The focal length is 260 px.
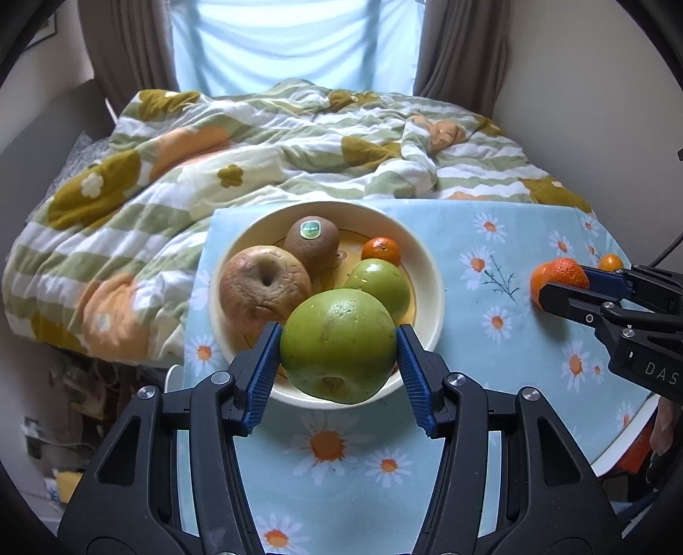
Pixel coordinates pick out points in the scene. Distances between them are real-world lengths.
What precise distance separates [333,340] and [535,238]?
36.3 centimetres

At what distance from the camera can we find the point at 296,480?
0.147 metres

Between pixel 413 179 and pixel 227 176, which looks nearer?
pixel 413 179

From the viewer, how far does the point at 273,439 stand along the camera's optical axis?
6.51 inches

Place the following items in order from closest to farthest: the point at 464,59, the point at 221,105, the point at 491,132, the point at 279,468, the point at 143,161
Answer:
1. the point at 279,468
2. the point at 143,161
3. the point at 221,105
4. the point at 491,132
5. the point at 464,59

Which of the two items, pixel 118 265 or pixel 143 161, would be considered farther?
pixel 143 161

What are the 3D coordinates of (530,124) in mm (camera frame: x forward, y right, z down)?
(852, 881, -630)

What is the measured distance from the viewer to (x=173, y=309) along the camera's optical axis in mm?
405

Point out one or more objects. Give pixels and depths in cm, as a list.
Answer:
- large green apple (340, 346): 9.3 cm
- cream bowl (431, 273): 22.4 cm

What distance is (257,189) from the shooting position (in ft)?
2.002

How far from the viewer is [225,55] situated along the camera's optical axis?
955 millimetres

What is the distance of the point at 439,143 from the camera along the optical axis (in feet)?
2.515

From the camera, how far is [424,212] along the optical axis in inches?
12.58

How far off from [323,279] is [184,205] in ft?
1.565

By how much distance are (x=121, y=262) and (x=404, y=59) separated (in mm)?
1564

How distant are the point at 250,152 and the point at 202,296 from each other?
506 mm

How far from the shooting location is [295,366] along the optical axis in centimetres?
9.7

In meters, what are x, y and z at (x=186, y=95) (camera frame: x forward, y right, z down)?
(0.660, -0.527, -0.569)
